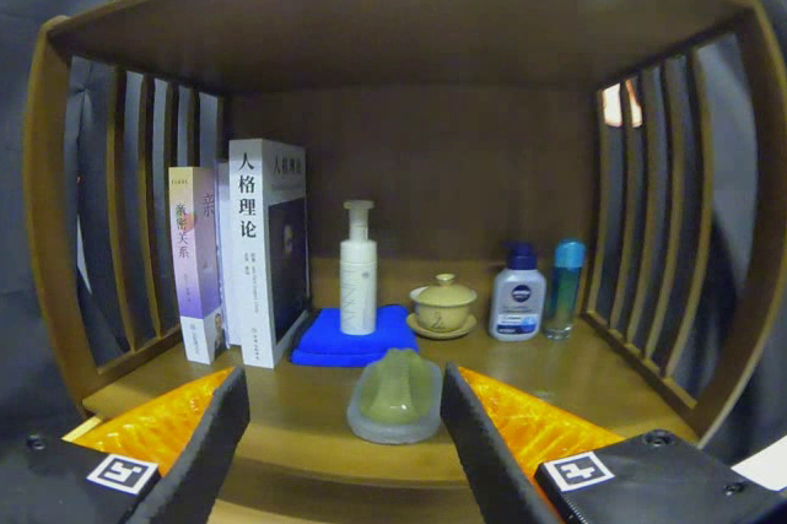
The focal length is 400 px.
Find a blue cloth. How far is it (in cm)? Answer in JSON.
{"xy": [341, 341], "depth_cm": 41.2}
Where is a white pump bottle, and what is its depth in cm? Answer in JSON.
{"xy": [360, 268], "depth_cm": 44.9}
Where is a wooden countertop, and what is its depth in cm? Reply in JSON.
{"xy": [292, 447], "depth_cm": 25.9}
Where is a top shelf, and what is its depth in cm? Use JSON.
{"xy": [403, 11], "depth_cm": 26.7}
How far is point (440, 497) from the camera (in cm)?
20.0
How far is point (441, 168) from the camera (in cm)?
51.8
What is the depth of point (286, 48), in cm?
35.6
